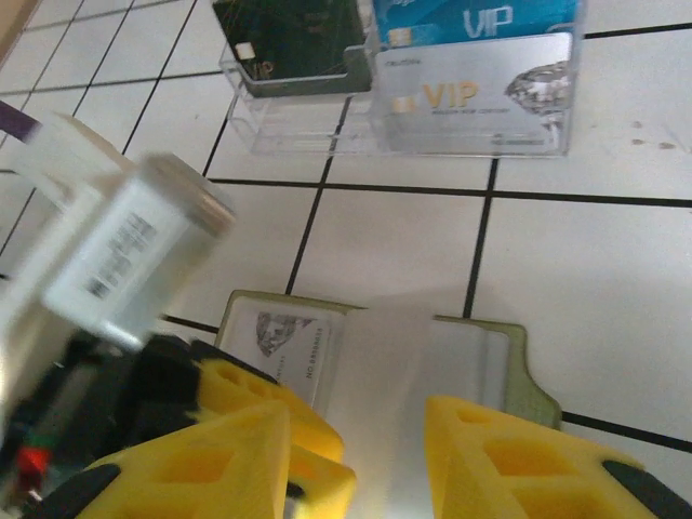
If the camera turned away from the olive-green card holder near (519, 391) by mistake, from which edge of the view would the olive-green card holder near (519, 391) leave, left or right? right
Should a centred tool travel towards or away from the right side of the frame to grab the olive-green card holder near (519, 391)? towards
